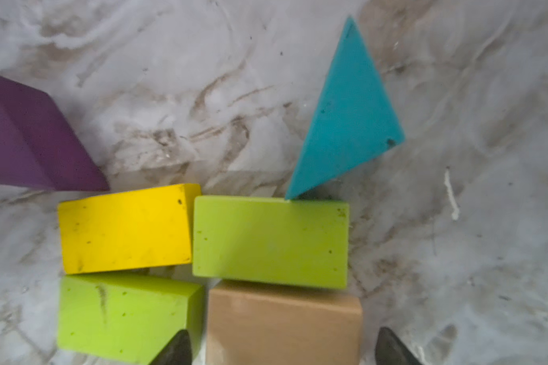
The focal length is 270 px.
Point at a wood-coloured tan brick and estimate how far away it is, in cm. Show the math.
Position in the image: (280, 313)
Edges: (206, 328), (361, 343)
Size in the image = √((361 − 206)² + (343 − 328)²) = 156 px
Physical size ≈ 5.6 cm
Distance = focal length × physical size / size in the image = 270 × 5.6 / 156 = 9.7 cm
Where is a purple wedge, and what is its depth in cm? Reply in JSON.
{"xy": [20, 136], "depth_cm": 10.2}
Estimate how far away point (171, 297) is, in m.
0.107
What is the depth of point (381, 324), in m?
0.109
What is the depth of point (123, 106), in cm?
12.7
